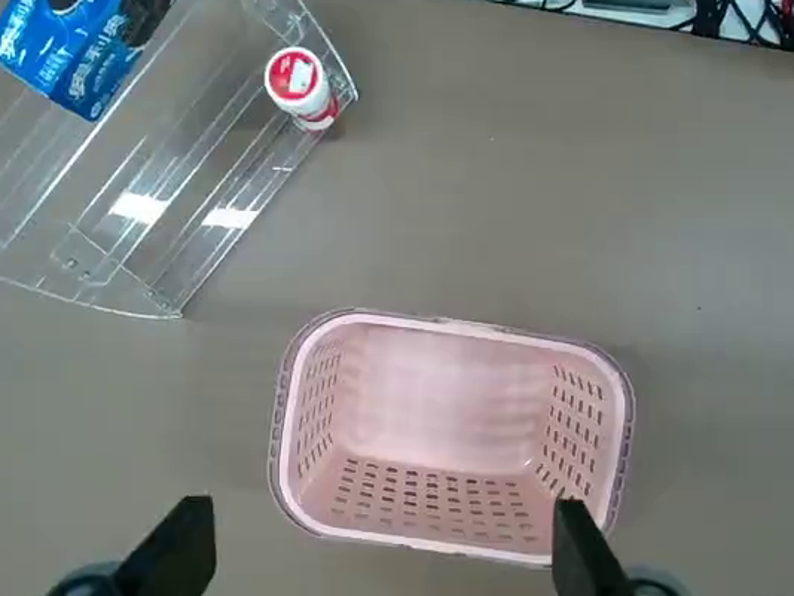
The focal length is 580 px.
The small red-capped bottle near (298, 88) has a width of 5 cm.
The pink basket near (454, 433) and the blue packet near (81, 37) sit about 50 cm from each other.
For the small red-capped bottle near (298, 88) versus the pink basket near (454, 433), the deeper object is the pink basket.
